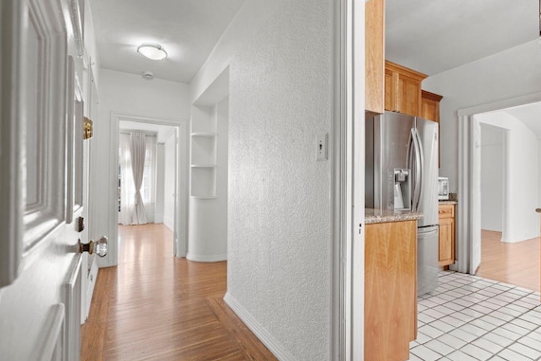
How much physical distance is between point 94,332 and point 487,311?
316 centimetres

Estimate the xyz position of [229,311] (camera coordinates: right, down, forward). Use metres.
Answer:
(-0.35, 1.12, 2.51)

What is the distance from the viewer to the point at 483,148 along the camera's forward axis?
21.8 ft

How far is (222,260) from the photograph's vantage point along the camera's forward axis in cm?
419

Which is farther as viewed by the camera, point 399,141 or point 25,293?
point 399,141

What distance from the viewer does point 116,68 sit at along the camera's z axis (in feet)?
12.7

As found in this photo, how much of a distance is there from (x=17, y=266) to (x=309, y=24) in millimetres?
1691

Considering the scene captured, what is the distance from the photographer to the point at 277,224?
6.22 feet

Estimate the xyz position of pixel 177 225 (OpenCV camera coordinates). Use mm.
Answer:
(-1396, 689, 4468)

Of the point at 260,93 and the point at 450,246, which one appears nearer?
the point at 260,93

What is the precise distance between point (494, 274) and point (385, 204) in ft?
6.77

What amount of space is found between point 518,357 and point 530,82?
2842mm

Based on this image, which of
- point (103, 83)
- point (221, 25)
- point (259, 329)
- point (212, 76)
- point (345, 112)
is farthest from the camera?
point (103, 83)

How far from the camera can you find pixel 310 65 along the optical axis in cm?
161

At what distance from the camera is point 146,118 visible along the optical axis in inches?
162

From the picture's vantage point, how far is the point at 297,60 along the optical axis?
1.72m

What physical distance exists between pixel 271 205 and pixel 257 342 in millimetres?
954

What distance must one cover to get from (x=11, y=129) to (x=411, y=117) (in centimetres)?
315

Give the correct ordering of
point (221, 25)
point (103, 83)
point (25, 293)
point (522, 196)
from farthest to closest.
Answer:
point (522, 196) → point (103, 83) → point (221, 25) → point (25, 293)

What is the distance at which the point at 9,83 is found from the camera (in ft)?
1.00

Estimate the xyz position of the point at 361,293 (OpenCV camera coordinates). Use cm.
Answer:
(45, 55, 140)

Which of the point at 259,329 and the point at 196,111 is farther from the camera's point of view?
the point at 196,111

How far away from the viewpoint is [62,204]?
0.59 m
